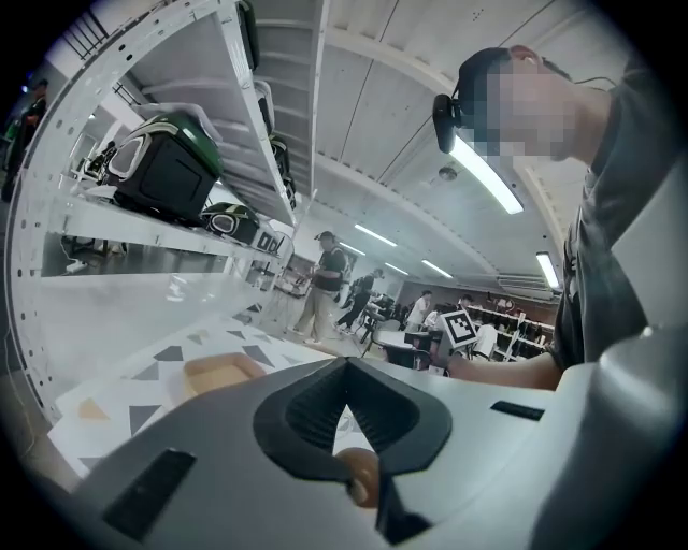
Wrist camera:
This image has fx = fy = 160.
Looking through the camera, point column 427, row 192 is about 2.33 m away.
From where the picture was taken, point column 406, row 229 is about 3.88 m away.
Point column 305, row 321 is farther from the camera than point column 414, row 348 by 2.28 m.
